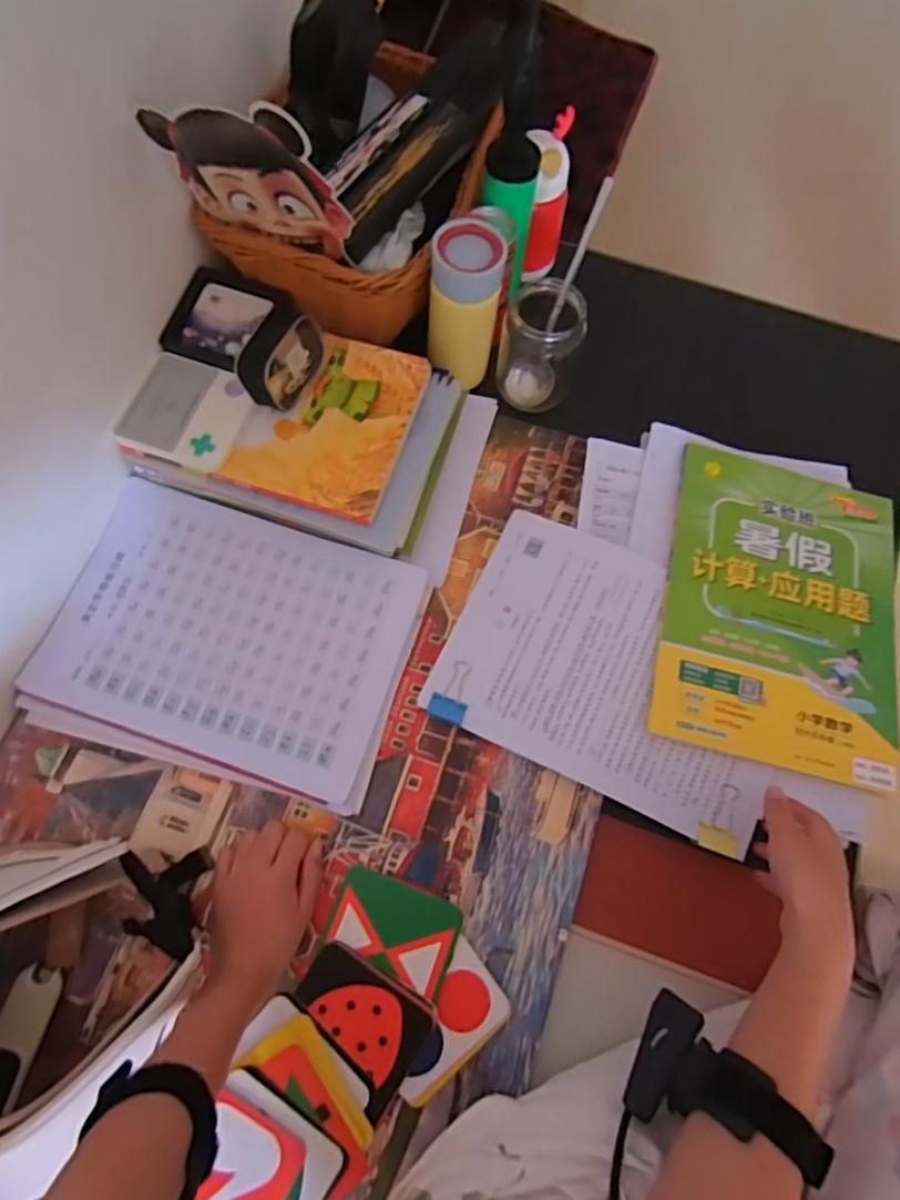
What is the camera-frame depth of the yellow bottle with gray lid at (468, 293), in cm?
61.7
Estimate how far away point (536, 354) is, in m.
0.601
